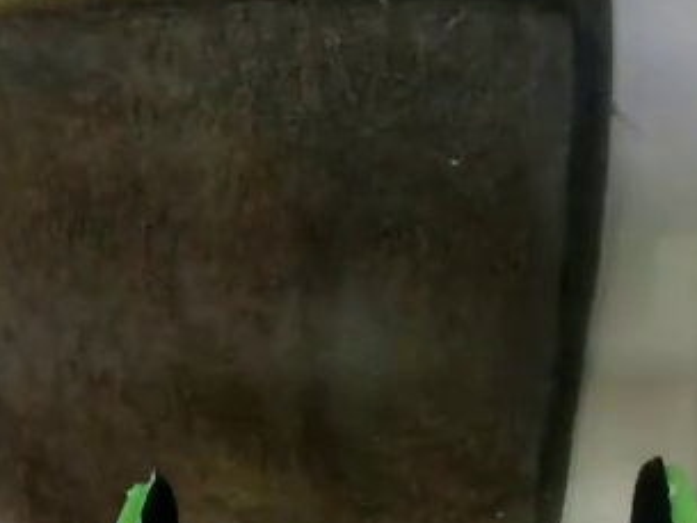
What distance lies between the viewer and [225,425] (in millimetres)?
179

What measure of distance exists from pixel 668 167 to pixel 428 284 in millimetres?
54

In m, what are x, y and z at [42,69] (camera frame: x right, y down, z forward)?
(-0.063, -0.040, 0.161)

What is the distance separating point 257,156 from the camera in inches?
6.37

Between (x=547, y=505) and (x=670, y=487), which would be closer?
(x=670, y=487)

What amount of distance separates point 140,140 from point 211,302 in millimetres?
37

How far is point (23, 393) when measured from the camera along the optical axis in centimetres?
18.3

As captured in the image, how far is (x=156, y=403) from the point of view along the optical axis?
0.179 meters

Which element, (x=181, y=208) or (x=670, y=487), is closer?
(x=670, y=487)

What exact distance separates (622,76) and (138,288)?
0.356 feet

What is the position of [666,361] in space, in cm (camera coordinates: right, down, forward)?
(6.9, 2.1, 17.0)

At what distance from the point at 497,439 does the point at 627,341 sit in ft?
0.113

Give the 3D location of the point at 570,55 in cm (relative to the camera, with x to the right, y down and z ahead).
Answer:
(4.1, -3.7, 14.6)

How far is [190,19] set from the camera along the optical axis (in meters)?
0.155

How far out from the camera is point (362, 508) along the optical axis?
17.9 centimetres

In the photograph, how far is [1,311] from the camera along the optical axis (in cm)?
17.9

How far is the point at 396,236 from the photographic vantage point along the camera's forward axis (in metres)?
0.163

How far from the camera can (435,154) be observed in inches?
6.15

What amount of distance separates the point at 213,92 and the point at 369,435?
7.8 cm

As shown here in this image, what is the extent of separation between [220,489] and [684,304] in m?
0.109
